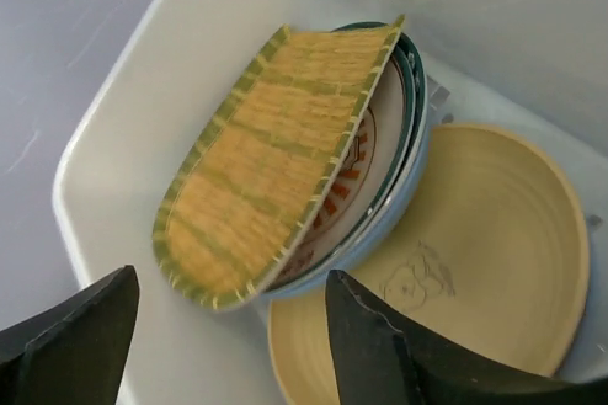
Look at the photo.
- State the lateral offset of the yellow-orange plate near 474,281 with respect to the gripper tips. (Unit: m) Format: JSON Positive means right.
- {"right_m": 0.126}
- How deep is the yellow woven plate near 268,165 relative to the fingertips, in the gripper's pointing direction in m? Format: JSON
- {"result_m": 0.137}
- How far the fingers are from the bin near 122,85 in m? Format: JSON
- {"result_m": 0.247}
